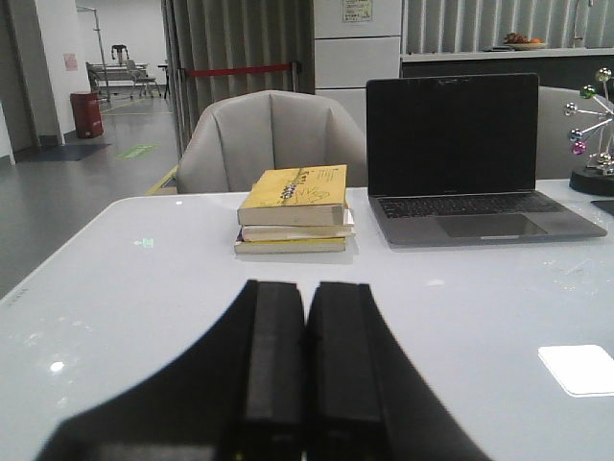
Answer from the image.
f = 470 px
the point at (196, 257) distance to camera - 0.650 meters
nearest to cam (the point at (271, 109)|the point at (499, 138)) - the point at (499, 138)
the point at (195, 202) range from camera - 0.882 meters
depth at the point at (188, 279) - 0.589 meters
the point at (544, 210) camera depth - 0.750 meters
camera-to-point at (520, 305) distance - 0.503 meters
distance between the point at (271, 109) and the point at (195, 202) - 0.434 meters
